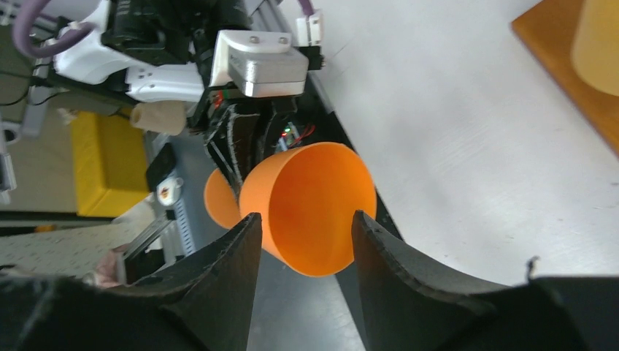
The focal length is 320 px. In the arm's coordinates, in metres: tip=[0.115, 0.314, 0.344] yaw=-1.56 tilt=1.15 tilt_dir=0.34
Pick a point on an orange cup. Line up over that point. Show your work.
Orange cup: at (308, 186)
Spot straight below the gripper: (457, 224)
Offset right in the image ~ -0.060 m
Offset up in the image ~ 0.029 m
Image right, in the arm's axes = (cos(yaw), sin(yaw)) = (cos(-1.56), sin(-1.56)) = (0.011, -1.000)
Image up, in the arm's axes = (-sin(yaw), cos(yaw)) = (1.000, 0.011)
Move = offset right * image right + offset up * image up = -0.060 * (0.011, -1.000) + 0.029 * (1.000, 0.011) = (0.028, 0.060) m
Goal = tip + move = (0.115, 0.314) + (0.028, 0.060) = (0.143, 0.374) m
Distance to move = sqrt(0.028**2 + 0.060**2) = 0.066 m
Lined up already (within 0.02 m)? 0.066 >= 0.02, so no
